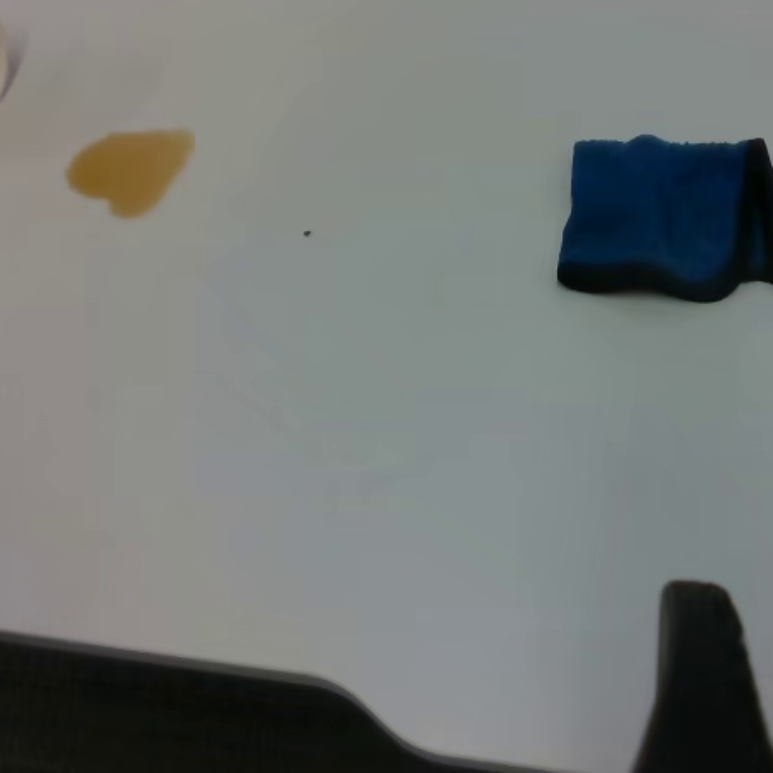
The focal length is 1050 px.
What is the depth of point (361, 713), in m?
0.46
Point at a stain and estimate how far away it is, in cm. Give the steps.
Location: (130, 168)
Endpoints: (68, 173), (178, 173)
Apparent span = 178 - 68 = 110 px
Real span ≈ 6.4 cm
Depth = focal length · real span / apparent span = 1050 · 6.4 / 110 = 61.1 cm
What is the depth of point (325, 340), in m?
0.56
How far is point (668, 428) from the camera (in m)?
0.53
